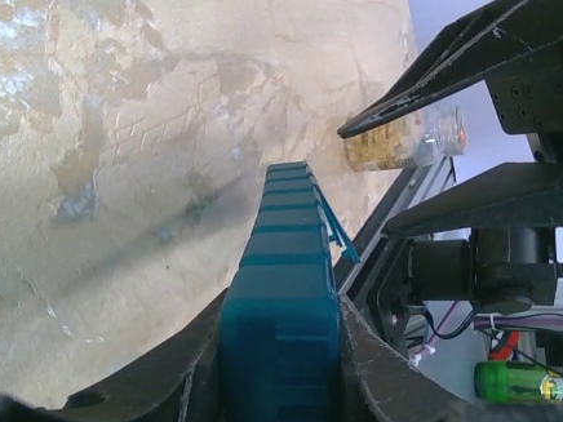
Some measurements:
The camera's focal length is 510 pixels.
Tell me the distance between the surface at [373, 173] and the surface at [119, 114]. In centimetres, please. ~30.6 cm
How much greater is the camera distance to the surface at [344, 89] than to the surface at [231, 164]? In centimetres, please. ~14.6 cm
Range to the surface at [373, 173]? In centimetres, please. ~48.6 cm
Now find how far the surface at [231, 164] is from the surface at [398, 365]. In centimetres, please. ~21.6 cm
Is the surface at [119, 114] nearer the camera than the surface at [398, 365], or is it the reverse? the surface at [398, 365]
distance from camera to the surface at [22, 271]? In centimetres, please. ~18.3 cm
